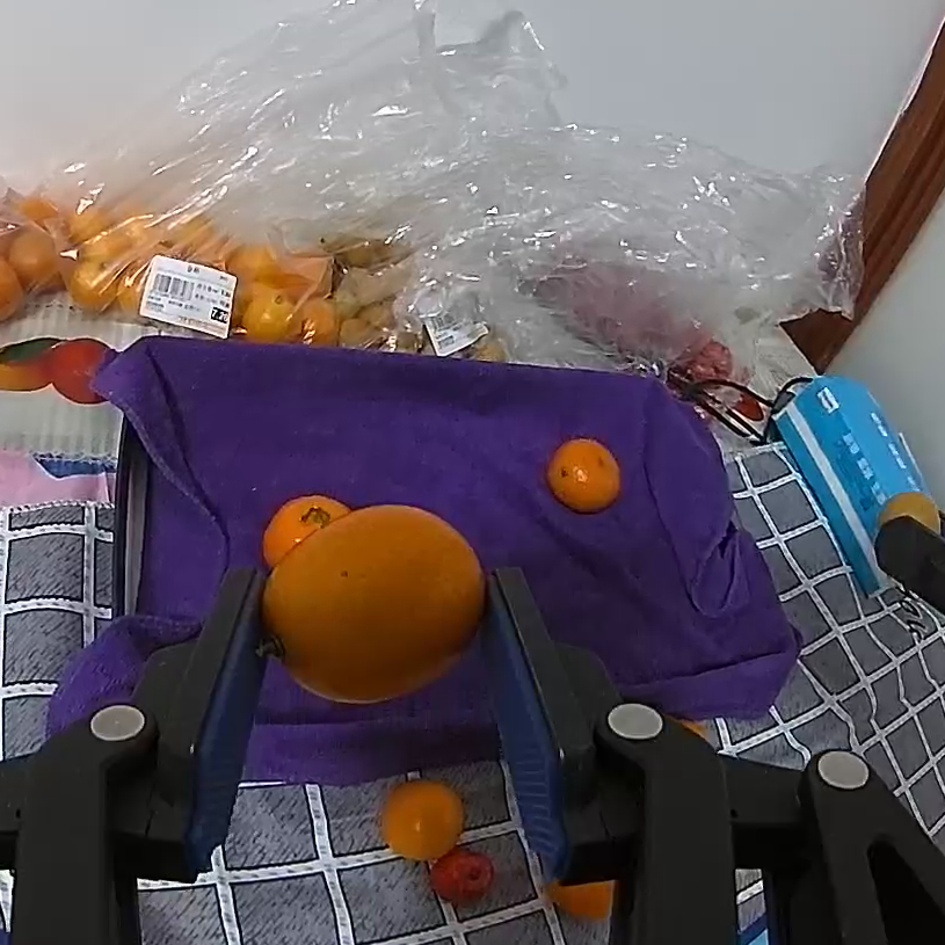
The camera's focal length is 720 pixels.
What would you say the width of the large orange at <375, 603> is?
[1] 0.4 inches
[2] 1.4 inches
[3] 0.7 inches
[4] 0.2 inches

[2] 1.4 inches

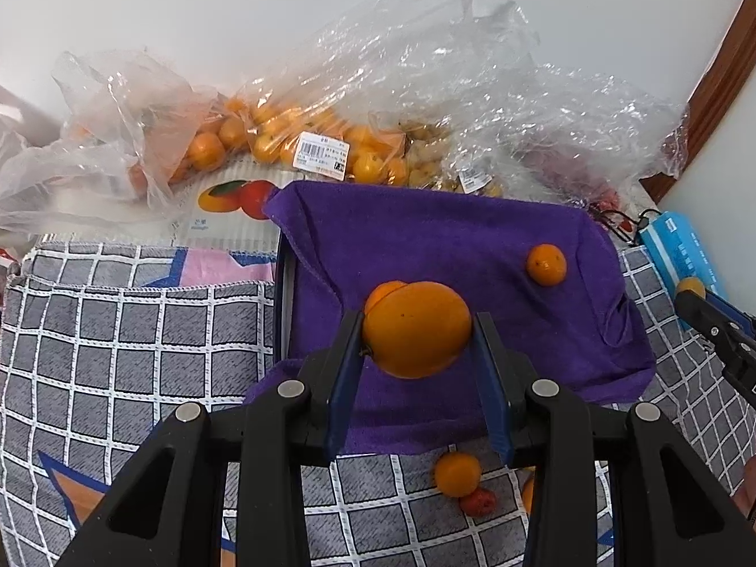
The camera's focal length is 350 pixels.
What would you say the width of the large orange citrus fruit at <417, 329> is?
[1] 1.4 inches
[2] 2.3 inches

[1] 1.4 inches

